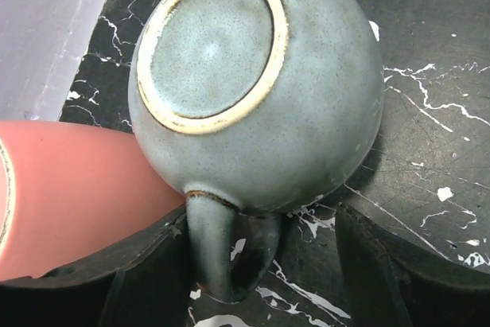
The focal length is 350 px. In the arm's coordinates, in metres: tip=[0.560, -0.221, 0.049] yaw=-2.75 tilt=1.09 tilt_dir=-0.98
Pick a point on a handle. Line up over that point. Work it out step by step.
Handle: at (228, 283)
Going straight down, the gripper lands at: (267, 208)
Error right in the image ~ -0.005 m
Error up in the image ~ -0.028 m
Image right, in the arm's axes = (cos(yaw), sin(yaw)) = (cos(-2.75), sin(-2.75)) = (-0.924, -0.382)
Image up, in the arm's axes = (-sin(yaw), cos(yaw)) = (0.382, -0.924)
Move = error right * image right + error up * image up = -0.005 * (-0.924, -0.382) + (-0.028) * (0.382, -0.924) = (-0.006, 0.028) m
Goal = tip + move = (0.560, -0.221) + (-0.006, 0.028) = (0.554, -0.193) m
Length of the move = sqrt((-0.006)**2 + 0.028**2) = 0.029 m
Lined up already (within 0.02 m)? 0.029 >= 0.02, so no
